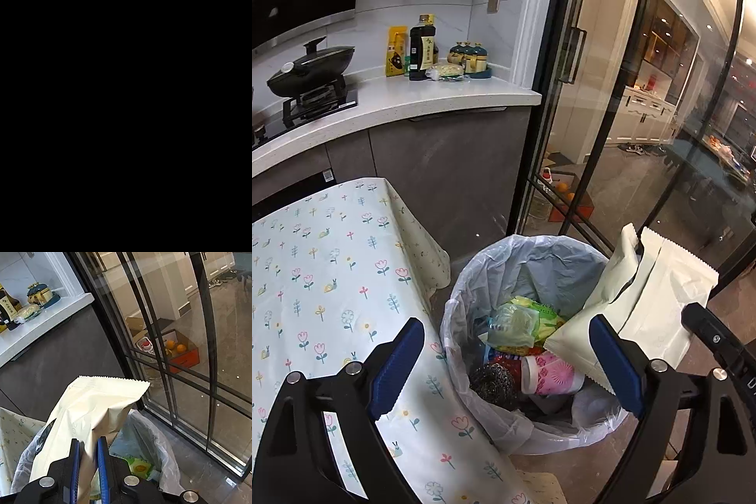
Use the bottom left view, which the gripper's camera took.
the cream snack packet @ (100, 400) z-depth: 13.4cm
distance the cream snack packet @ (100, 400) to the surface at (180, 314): 49.1cm
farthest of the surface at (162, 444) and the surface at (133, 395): The surface at (162, 444)
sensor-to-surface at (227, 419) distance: 65.7cm
